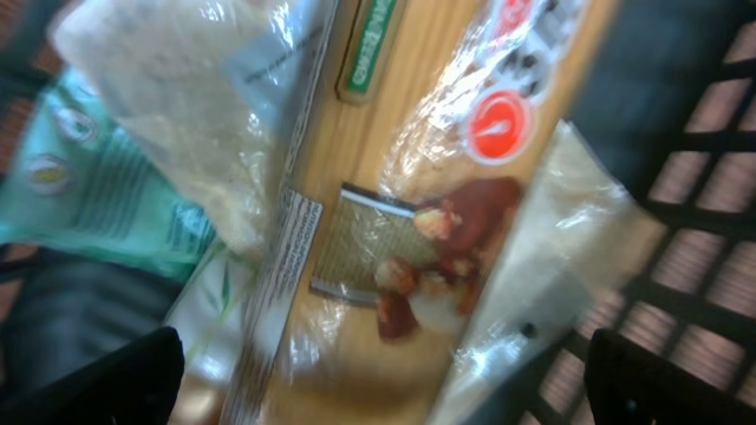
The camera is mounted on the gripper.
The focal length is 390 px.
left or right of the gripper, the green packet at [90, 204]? Left
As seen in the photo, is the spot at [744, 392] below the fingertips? Yes
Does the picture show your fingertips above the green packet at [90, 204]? No
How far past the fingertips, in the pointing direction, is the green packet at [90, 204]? 0.047 metres
